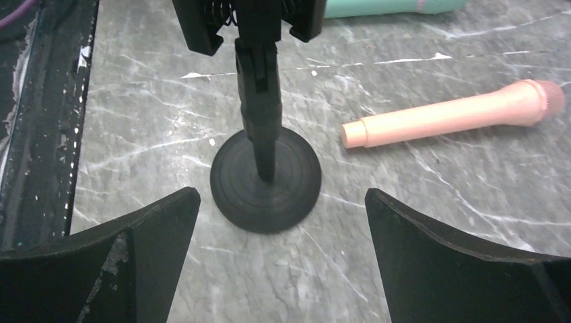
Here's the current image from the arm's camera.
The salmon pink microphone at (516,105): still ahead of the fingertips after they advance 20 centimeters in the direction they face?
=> no
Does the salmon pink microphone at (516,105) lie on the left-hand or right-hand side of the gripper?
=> right
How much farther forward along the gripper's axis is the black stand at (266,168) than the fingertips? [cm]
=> 7.1 centimeters
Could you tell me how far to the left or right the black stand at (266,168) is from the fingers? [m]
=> left by 0.015 meters
